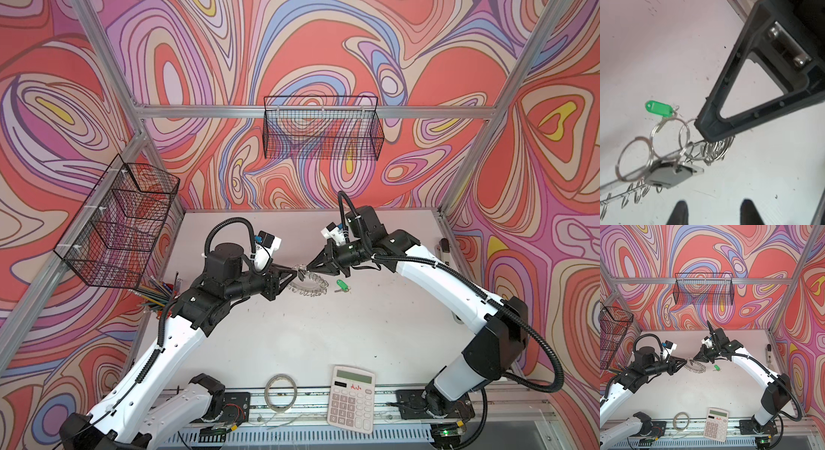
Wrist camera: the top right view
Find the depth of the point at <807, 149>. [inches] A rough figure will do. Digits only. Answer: 22
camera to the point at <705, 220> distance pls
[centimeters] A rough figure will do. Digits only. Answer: 39
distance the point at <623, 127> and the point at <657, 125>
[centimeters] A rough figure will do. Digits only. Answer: 5
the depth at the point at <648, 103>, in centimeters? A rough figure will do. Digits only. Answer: 43
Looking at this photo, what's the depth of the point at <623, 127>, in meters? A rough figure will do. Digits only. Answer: 0.40
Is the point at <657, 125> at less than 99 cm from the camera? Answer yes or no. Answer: yes
